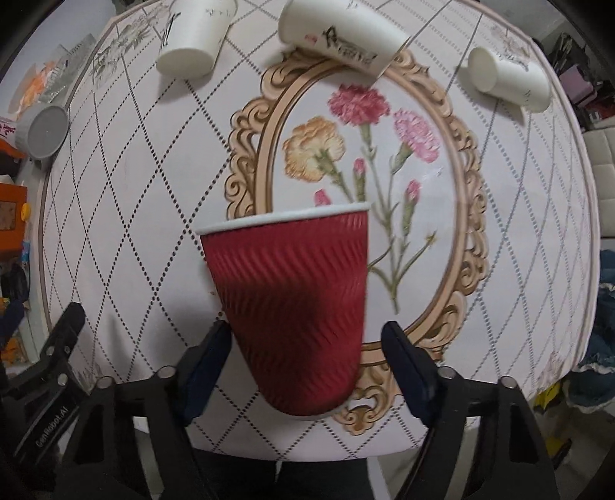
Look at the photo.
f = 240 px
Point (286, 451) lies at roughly 7 inches from the camera.
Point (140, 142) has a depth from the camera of 6 inches.
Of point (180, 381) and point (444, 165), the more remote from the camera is point (444, 165).
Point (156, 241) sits 6 inches from the camera.
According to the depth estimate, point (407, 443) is 7 inches from the camera.
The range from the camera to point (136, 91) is 6 inches.
